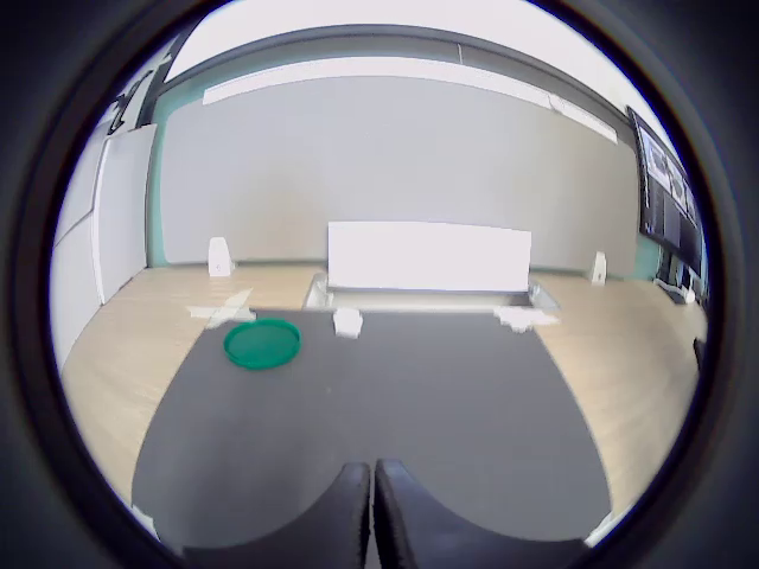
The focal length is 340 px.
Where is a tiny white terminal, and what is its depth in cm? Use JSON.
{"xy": [346, 324], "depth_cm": 36.3}
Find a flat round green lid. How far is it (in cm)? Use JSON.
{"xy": [262, 344], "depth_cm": 32.5}
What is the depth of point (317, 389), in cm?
27.2
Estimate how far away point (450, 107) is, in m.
0.400
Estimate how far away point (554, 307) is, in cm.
42.0
